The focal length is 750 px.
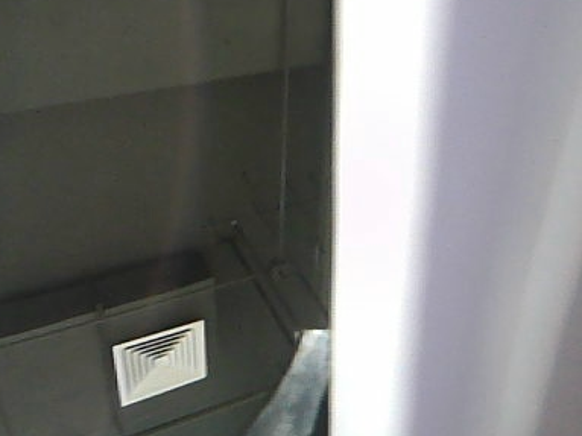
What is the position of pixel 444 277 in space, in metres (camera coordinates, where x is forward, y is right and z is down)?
(0.059, 0.012, 0.005)

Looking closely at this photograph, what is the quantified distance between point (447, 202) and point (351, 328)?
0.60 inches

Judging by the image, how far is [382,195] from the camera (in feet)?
0.177

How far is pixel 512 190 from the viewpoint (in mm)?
62

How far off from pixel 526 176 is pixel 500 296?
0.036ft

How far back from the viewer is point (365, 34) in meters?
0.052

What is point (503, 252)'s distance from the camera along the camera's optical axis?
0.064m

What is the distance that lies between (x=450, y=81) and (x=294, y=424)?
0.056 m

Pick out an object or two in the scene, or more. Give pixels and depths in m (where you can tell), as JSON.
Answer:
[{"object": "paper", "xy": [538, 237], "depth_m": 0.071}, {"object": "square vent", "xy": [161, 362]}]

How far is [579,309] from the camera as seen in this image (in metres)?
0.088

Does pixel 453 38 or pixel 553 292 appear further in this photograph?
pixel 553 292

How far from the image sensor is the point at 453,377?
0.212ft

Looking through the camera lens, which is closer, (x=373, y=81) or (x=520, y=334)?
(x=373, y=81)

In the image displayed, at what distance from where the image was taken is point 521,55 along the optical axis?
55mm

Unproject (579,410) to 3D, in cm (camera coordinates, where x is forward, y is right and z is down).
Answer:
(9.5, 3.7, 2.5)

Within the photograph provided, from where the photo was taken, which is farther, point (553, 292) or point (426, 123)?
point (553, 292)

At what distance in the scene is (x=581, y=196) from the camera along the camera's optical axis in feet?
0.261
